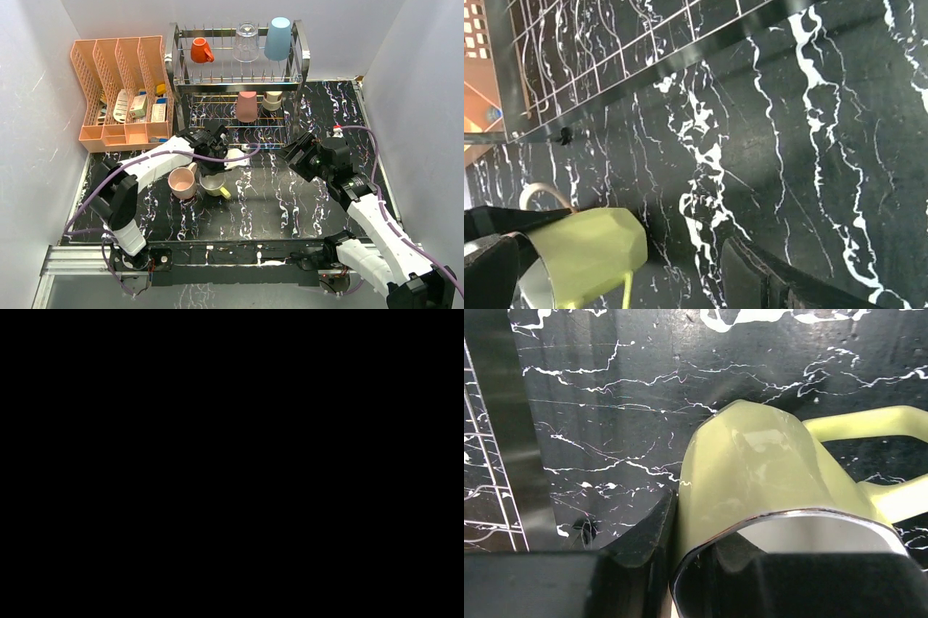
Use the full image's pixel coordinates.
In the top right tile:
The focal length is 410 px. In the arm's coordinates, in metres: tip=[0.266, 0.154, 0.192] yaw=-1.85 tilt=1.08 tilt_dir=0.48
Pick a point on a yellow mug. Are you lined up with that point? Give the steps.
Yellow mug: pixel (585, 253)
Where the gripper would land, going straight down: (845, 194)
Error right in the image ≈ -0.171 m
Error up in the image ≈ -0.066 m
Image right, in the arm's axes = (cos(yaw), sin(yaw)) = (cos(-1.85), sin(-1.85)) = (-0.276, -0.961)
Image up, in the arm's axes = (-sin(yaw), cos(yaw)) = (0.961, -0.276)
Move = error right · image right + error up · image up = -0.171 · (-0.276, -0.961) + (-0.066) · (0.961, -0.276) = (-0.016, 0.183) m
New position = tip + move = (0.266, 0.154) + (-0.016, 0.183) = (0.250, 0.337) m
Distance to move = √((-0.016)² + 0.183²) = 0.184 m
Lined up (within 0.02 m)? 0.184 ≥ 0.02, so no
